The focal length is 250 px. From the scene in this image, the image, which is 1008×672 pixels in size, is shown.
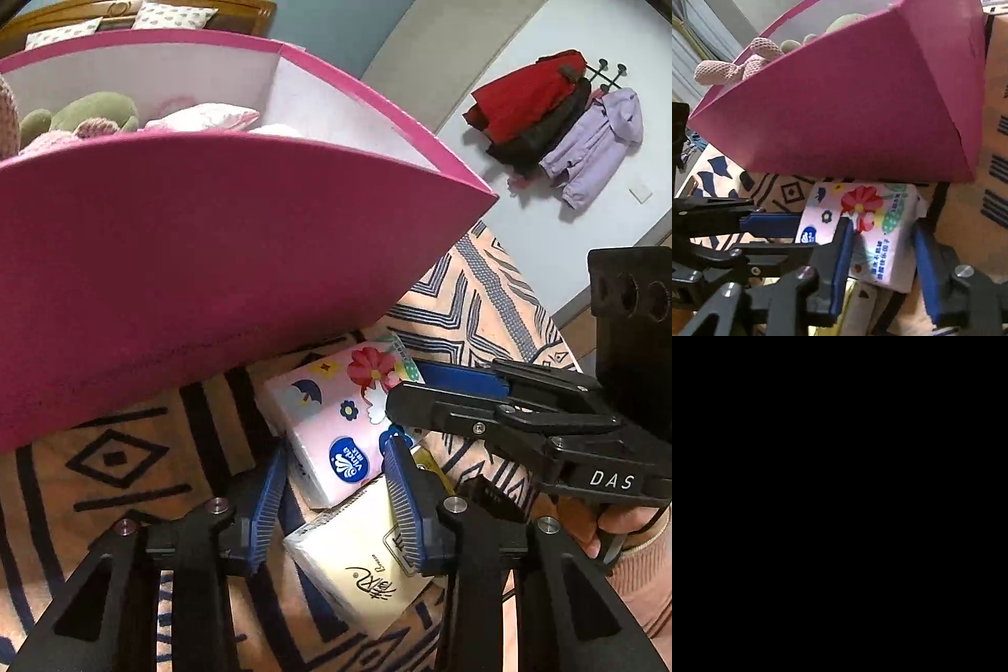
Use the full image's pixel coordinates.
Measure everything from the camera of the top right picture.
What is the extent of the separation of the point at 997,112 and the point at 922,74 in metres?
0.100

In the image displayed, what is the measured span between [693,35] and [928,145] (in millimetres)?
2855

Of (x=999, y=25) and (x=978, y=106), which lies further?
(x=999, y=25)

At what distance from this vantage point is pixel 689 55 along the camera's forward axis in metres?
2.085

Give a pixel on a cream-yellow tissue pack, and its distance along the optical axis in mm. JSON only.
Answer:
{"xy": [835, 334], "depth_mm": 103}

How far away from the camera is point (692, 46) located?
2.074 metres

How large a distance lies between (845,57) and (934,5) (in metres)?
0.046

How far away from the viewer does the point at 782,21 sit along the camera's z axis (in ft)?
1.159

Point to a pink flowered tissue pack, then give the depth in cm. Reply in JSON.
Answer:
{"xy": [868, 229], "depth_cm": 12.2}

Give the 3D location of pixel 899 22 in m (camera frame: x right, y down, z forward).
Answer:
(0.017, -0.046, 0.067)

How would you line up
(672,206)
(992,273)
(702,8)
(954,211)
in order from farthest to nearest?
(702,8) > (672,206) > (954,211) > (992,273)

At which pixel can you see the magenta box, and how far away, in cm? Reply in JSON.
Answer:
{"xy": [858, 103], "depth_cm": 11.0}

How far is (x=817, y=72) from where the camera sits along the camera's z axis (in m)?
0.103

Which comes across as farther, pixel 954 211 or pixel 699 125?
pixel 699 125

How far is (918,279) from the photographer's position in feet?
0.394

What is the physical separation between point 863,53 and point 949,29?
0.167 ft

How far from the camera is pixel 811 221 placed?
5.97 inches

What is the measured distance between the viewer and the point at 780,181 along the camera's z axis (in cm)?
25.6

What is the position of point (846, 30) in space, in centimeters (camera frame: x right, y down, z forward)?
(0.1, -4.8, 7.8)

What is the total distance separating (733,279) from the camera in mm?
108
